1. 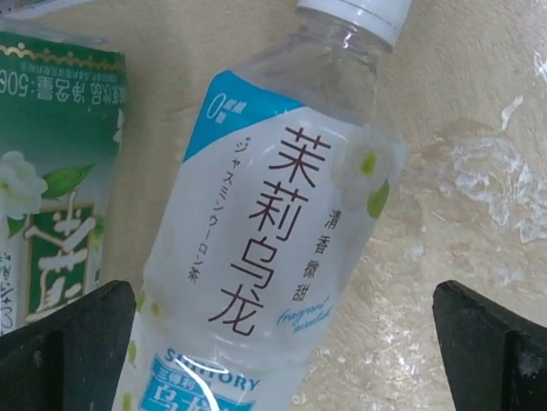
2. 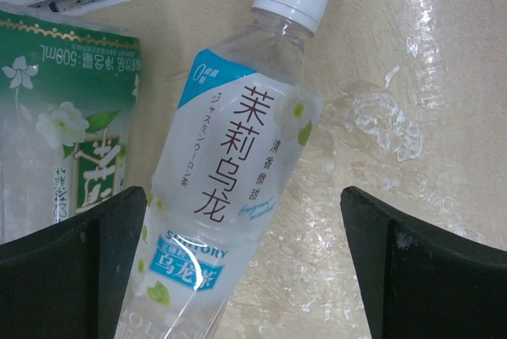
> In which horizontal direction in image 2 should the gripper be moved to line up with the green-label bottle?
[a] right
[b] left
b
